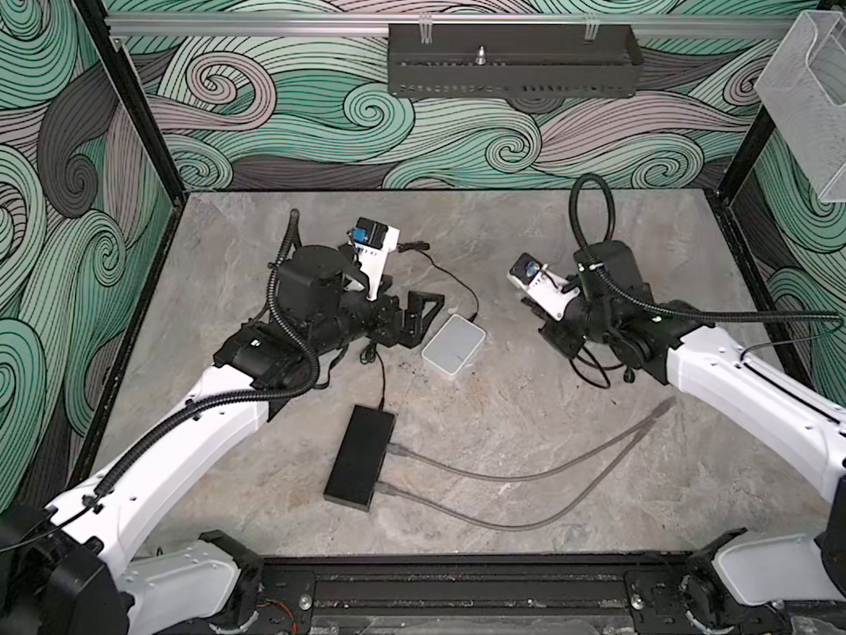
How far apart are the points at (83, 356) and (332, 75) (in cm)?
64.9
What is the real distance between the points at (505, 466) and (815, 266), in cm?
66.1
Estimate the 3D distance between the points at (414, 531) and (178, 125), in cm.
87.8
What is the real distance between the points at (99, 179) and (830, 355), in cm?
129.3
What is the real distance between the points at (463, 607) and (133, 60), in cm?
103.6
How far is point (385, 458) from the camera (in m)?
0.873
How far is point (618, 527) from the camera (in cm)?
81.7
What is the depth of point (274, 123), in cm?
116.9
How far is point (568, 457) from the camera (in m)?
0.882
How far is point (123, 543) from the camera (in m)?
0.420
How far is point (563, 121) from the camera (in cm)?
117.2
